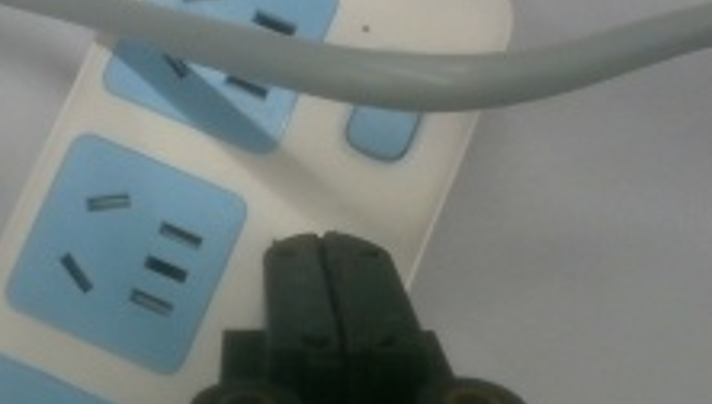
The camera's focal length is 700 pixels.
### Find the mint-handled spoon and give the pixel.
I don't see a mint-handled spoon.

